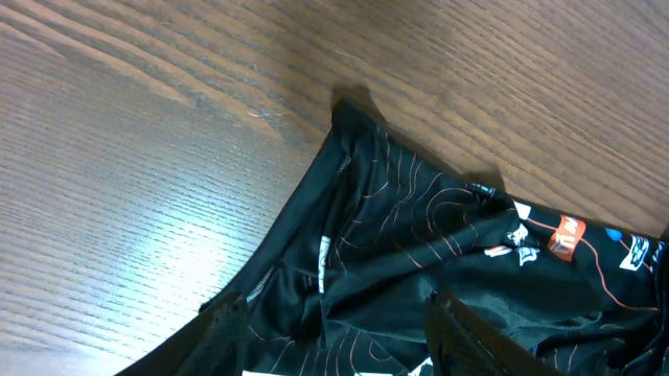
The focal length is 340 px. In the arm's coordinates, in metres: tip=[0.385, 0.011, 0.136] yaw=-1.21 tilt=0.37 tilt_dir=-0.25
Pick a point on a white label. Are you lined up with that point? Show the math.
White label: pixel (324, 250)
Where the gripper would land: (290, 206)
Offset right in the picture ~ 0.020 m
Offset up in the picture ~ -0.028 m
Picture right, in the arm's axes = (cos(yaw), sin(yaw)) = (cos(-1.21), sin(-1.21)) = (0.353, -0.936)
Picture up, in the arm's axes = (-sin(yaw), cos(yaw)) = (0.936, 0.353)
Move = offset right * picture right + offset up * picture up = 0.020 * (0.353, -0.936) + (-0.028) * (0.936, 0.353) = (-0.019, -0.029) m
Goal = tip + move = (0.385, 0.011) + (-0.019, -0.029) = (0.366, -0.018) m
Distance to move = sqrt((-0.019)**2 + (-0.029)**2) = 0.035 m
Lined up (within 0.02 m)? 0.035 >= 0.02, so no
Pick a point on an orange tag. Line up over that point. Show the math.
Orange tag: pixel (568, 235)
Where the gripper would land: (290, 206)
Offset right in the picture ~ 0.229 m
Offset up in the picture ~ -0.032 m
Picture right, in the arm's axes = (cos(yaw), sin(yaw)) = (cos(-1.21), sin(-1.21)) = (0.353, -0.936)
Picture up, in the arm's axes = (-sin(yaw), cos(yaw)) = (0.936, 0.353)
Move = offset right * picture right + offset up * picture up = 0.229 * (0.353, -0.936) + (-0.032) * (0.936, 0.353) = (0.051, -0.226) m
Goal = tip + move = (0.385, 0.011) + (0.051, -0.226) = (0.436, -0.215) m
Distance to move = sqrt(0.051**2 + (-0.226)**2) = 0.232 m
Lined up to begin with (within 0.02 m)? 0.232 >= 0.02, so no
